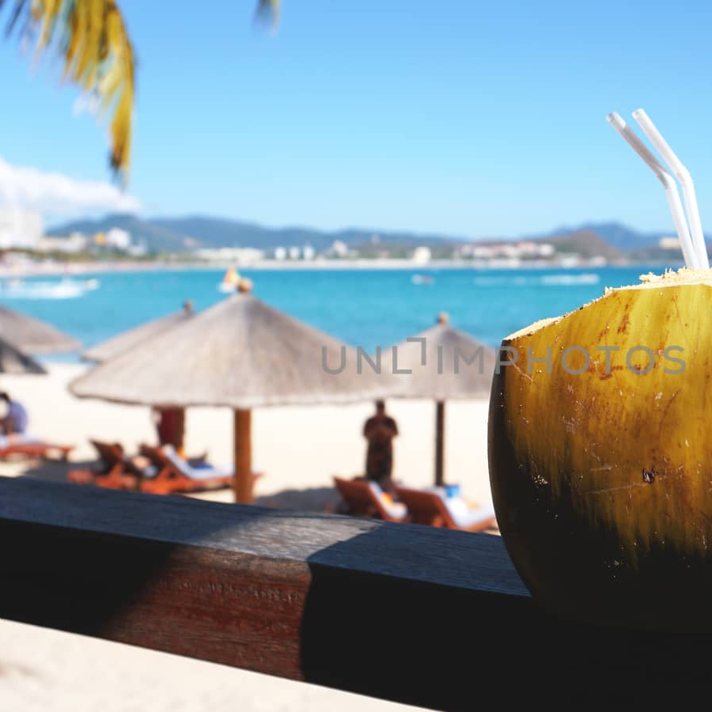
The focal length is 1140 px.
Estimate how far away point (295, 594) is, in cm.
50.0
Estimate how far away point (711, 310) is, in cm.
37.2
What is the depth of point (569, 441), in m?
0.376
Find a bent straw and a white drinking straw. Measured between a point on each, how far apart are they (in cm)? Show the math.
Bent straw: at (667, 187), depth ≈ 40.5 cm
White drinking straw: at (683, 184), depth ≈ 40.5 cm
Gap in the image plane ≈ 0.6 cm
Depth gap = 40.5 − 40.5 = 0.0 cm
Straight-line distance = √(gap in the image plane² + depth gap²) = √(0.6² + 0.0²) = 0.6 cm
